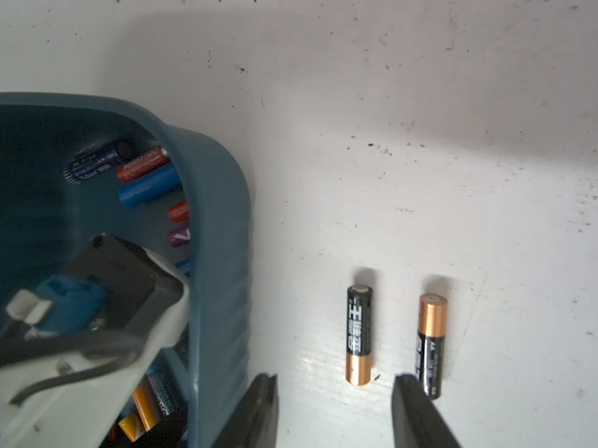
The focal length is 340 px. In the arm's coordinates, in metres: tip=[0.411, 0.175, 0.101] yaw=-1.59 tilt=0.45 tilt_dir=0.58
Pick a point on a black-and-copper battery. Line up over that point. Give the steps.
Black-and-copper battery: at (357, 293)
Going straight down, the gripper lands at: (372, 287)
Gap right in the picture: about -0.007 m
Gap up in the picture: about -0.002 m
Picture right, in the arm's axes = (cos(yaw), sin(yaw)) = (cos(-1.59), sin(-1.59)) = (-0.019, -1.000)
Picture up, in the arm's axes = (-sin(yaw), cos(yaw)) = (1.000, -0.019)
Move = gap right * picture right + gap up * picture up = -0.007 * (-0.019, -1.000) + (-0.002) * (1.000, -0.019) = (-0.002, 0.007) m
Goal = tip + move = (0.411, 0.175) + (-0.002, 0.007) = (0.409, 0.182) m
Length of the move = sqrt((-0.002)^2 + 0.007^2) = 0.007 m
Lined up before the move (within 0.02 m)? 0.007 < 0.02, so yes
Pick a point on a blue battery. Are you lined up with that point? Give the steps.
Blue battery: at (159, 182)
Going straight down, the gripper lands at: (372, 287)
Gap right in the picture: about -0.126 m
Gap up in the picture: about 0.051 m
Picture right, in the arm's axes = (cos(yaw), sin(yaw)) = (cos(-1.59), sin(-1.59)) = (-0.019, -1.000)
Picture up, in the arm's axes = (-sin(yaw), cos(yaw)) = (1.000, -0.019)
Move = gap right * picture right + gap up * picture up = -0.126 * (-0.019, -1.000) + 0.051 * (1.000, -0.019) = (0.053, 0.125) m
Goal = tip + move = (0.411, 0.175) + (0.053, 0.125) = (0.464, 0.300) m
Length of the move = sqrt(0.053^2 + 0.125^2) = 0.136 m
Lined up (within 0.02 m)? 0.136 >= 0.02, so no
